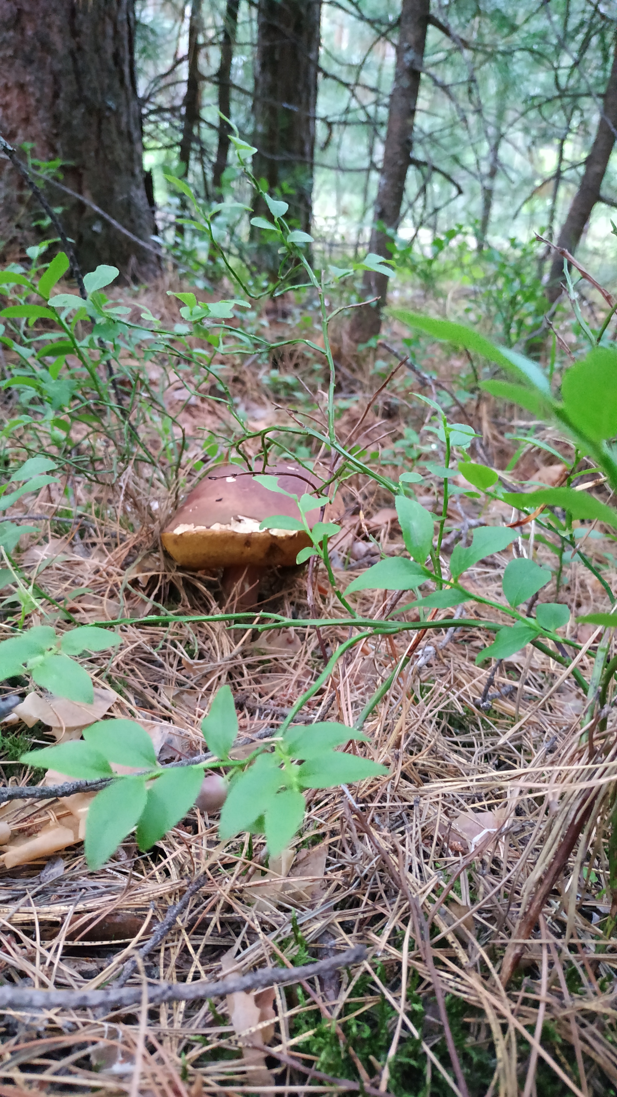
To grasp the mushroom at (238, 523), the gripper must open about 85 millimeters.
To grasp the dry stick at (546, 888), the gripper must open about 3 millimeters.
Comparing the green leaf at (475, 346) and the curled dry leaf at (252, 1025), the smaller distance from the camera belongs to the green leaf.
